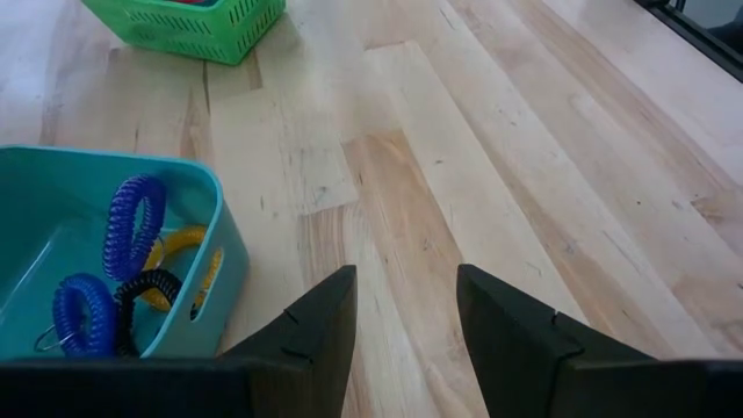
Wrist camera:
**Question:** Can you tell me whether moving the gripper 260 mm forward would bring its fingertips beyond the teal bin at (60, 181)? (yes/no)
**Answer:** Yes

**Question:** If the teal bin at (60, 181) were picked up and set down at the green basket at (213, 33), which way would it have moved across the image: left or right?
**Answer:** Right

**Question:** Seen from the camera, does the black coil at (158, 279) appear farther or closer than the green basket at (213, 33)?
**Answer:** Closer

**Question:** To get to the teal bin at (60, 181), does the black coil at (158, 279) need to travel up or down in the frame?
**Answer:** Up

